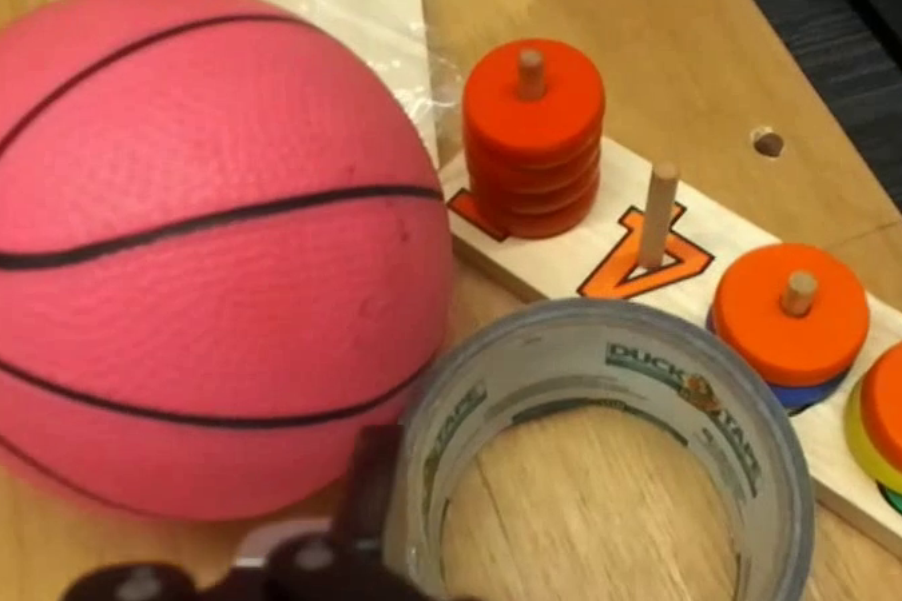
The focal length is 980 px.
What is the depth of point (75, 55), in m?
0.17
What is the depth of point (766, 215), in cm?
29.0
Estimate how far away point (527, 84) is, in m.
0.24
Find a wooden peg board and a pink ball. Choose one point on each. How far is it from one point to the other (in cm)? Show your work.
Wooden peg board: pixel (835, 450), depth ≈ 24.3 cm
Pink ball: pixel (174, 251), depth ≈ 16.6 cm
Gap in the image plane ≈ 14.6 cm
Depth gap = 24.3 - 16.6 = 7.7 cm
Total distance = sqrt(gap in the image plane^2 + depth gap^2) = sqrt(14.6^2 + 7.7^2) = 16.5 cm
